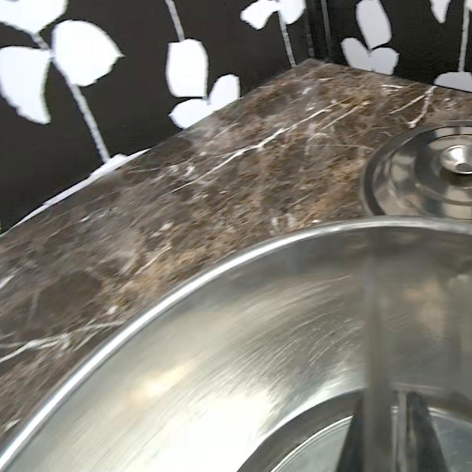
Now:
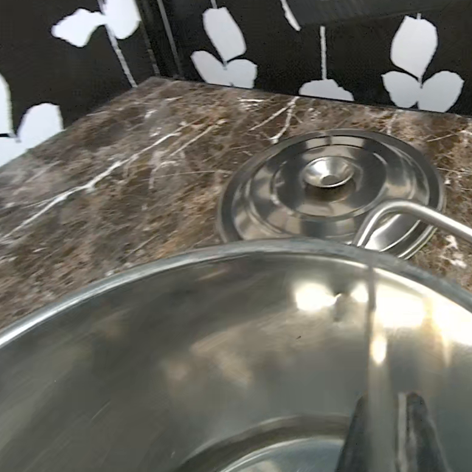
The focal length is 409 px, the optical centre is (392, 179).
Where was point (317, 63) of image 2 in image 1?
[456, 56]
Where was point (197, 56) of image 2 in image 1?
[346, 42]
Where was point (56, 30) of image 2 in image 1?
[244, 14]
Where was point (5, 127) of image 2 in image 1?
[202, 91]
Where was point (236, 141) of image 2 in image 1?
[377, 122]
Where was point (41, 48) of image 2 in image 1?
[232, 29]
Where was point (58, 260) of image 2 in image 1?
[237, 202]
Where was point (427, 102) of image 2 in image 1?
out of view
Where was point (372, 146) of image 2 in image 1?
out of view
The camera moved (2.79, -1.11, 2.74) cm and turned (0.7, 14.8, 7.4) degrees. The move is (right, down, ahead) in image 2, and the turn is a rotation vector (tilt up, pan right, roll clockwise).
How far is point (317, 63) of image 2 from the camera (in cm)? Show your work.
Match in image 1: (456, 56)
Lens distortion: small, but non-square pixels can throw off triangulation
Depth ≈ 74.5 cm
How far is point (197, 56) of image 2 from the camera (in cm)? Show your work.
Match in image 1: (346, 42)
Lens distortion: small, but non-square pixels can throw off triangulation
Depth ≈ 80.9 cm
